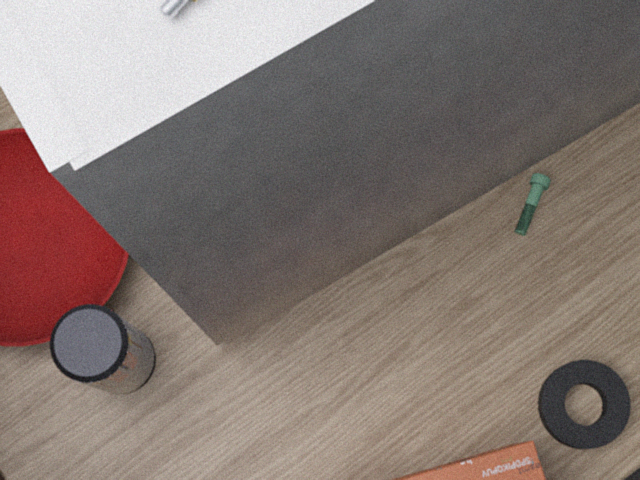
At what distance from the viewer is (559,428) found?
35.82 inches

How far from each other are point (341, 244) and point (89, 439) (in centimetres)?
27.2

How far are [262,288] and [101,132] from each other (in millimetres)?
406

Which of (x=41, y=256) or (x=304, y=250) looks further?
(x=41, y=256)

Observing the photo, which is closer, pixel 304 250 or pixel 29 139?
pixel 304 250

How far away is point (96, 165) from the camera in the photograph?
1.325 feet

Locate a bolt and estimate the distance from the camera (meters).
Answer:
[532, 202], 0.949 meters

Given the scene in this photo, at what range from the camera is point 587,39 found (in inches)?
25.48

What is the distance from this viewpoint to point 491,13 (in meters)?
0.499

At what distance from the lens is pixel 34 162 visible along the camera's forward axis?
959mm

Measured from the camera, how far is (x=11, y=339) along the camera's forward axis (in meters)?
0.916

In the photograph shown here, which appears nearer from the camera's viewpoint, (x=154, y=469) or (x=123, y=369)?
(x=123, y=369)

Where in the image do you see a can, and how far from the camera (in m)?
(102, 350), 0.810 m

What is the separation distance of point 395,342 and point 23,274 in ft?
0.969

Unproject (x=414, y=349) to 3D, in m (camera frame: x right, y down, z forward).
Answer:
(0.073, 0.085, 0.941)

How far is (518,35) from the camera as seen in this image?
1.828ft

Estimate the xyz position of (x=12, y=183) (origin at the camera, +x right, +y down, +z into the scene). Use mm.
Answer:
(-243, -45, 964)

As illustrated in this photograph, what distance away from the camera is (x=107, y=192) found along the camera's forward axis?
0.436m

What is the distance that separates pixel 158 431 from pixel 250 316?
5.12 inches
